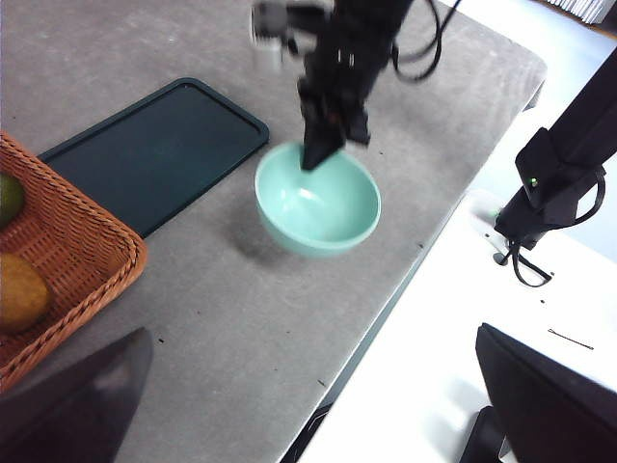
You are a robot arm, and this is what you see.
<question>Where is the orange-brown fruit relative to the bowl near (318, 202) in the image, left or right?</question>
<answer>Left.</answer>
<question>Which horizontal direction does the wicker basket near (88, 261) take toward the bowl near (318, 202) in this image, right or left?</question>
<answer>Right.</answer>
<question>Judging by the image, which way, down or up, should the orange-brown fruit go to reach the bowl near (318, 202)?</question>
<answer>Up.</answer>
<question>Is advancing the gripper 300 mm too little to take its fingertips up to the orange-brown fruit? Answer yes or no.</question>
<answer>No.</answer>
